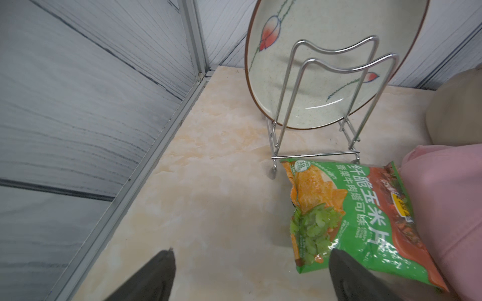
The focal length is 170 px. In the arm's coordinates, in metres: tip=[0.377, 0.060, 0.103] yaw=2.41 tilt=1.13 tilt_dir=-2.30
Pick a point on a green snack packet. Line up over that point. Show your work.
Green snack packet: pixel (354, 214)
Where the gripper would land: (246, 274)
Offset right in the image: about 0.098 m
Offset up in the image: about 0.039 m
Image right, in the arm's axes = (cos(yaw), sin(yaw)) = (cos(2.41), sin(2.41)) = (-0.744, 0.668)
Image up, in the arm's axes = (-sin(yaw), cos(yaw)) = (-0.668, -0.744)
Move = offset right * image right + offset up * image up = 0.098 * (-0.744, 0.668) + 0.039 * (-0.668, -0.744) = (-0.099, 0.036) m
Target = tip + move = (0.377, 0.060) + (-0.099, 0.036) = (0.278, 0.096) m
Length of the move = sqrt((-0.099)^2 + 0.036^2) = 0.105 m
Lined up before the move (within 0.02 m)? 0.105 >= 0.02, so no
